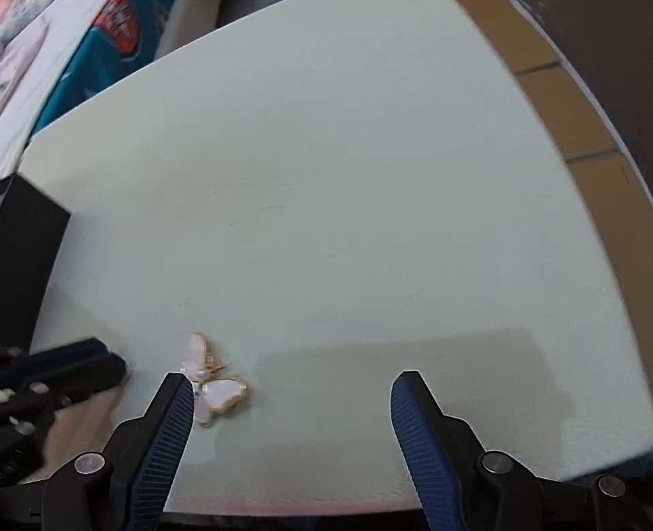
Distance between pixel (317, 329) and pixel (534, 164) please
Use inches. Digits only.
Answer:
4.6
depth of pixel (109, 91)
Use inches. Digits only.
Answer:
13.6
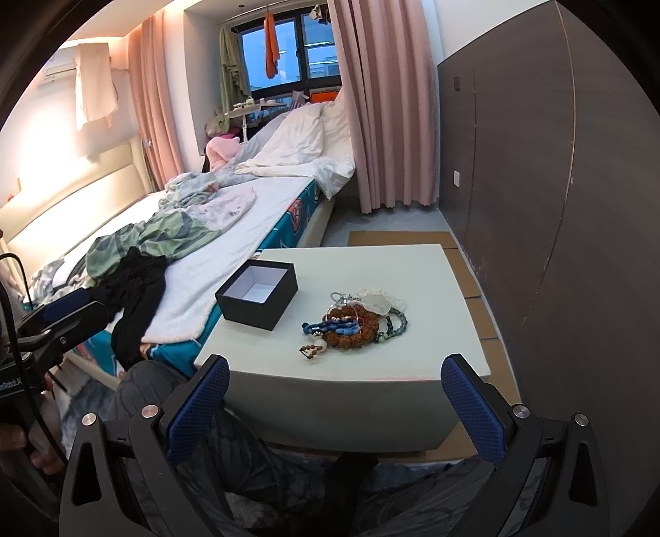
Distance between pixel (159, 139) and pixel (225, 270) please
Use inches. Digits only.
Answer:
86.9
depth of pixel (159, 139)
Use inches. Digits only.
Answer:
66.1
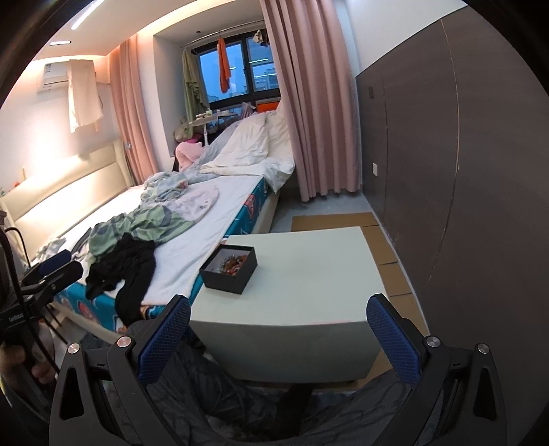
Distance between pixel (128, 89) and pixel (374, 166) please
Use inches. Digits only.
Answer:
108.5
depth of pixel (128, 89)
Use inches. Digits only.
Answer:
60.3
